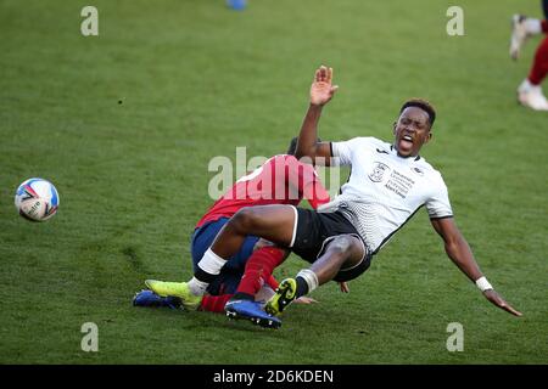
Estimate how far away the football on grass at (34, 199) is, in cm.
1385.2
